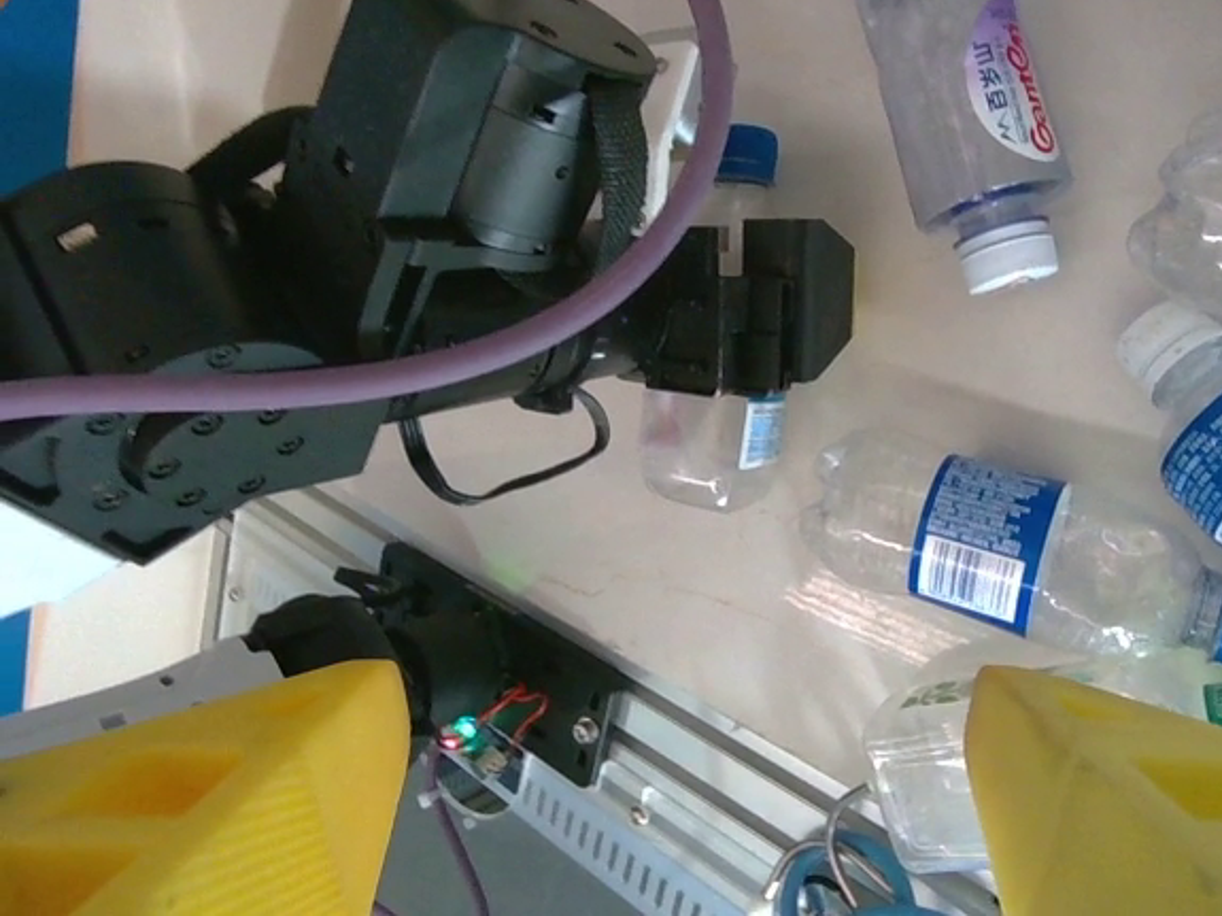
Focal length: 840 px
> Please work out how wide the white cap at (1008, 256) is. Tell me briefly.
Somewhere near 0.8 in.
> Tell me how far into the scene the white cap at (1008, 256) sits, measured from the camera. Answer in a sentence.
The white cap at (1008, 256) sits about 11.3 in away.
